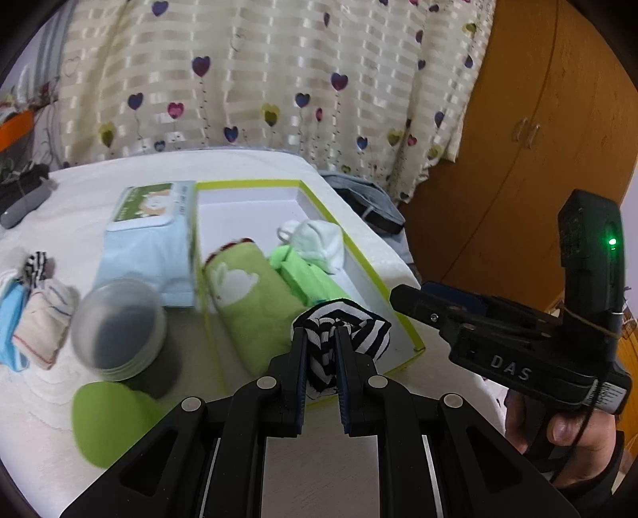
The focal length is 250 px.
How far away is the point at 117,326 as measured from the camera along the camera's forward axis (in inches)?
4.30

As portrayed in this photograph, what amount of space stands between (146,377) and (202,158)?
0.413 meters

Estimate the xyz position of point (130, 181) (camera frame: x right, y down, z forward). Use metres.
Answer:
(-0.317, -0.151, 0.305)

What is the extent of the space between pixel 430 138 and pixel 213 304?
904mm

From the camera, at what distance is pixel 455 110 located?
0.664 meters

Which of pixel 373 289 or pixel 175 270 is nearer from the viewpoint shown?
pixel 175 270

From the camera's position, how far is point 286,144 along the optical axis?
0.690m

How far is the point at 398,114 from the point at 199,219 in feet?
2.677

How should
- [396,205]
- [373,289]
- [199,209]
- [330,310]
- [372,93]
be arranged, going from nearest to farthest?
1. [330,310]
2. [373,289]
3. [199,209]
4. [372,93]
5. [396,205]

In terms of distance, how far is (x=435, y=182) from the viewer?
2.917 feet

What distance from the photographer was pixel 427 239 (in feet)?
3.231

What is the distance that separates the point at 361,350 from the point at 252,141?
0.693 m

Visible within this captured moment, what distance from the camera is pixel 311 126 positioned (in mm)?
681

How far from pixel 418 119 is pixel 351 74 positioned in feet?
0.986

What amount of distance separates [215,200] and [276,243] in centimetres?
11.1

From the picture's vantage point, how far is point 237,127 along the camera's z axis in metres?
0.565

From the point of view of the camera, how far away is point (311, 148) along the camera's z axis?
2.475 ft

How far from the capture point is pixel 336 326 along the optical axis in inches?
5.23

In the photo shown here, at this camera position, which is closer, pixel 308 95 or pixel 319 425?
pixel 319 425

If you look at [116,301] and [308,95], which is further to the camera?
[308,95]

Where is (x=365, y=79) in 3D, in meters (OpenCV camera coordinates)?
(0.151, -0.616, 0.607)

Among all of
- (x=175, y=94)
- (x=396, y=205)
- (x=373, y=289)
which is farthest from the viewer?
(x=396, y=205)

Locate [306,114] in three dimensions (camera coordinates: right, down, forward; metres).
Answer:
(-0.035, -0.465, 0.628)
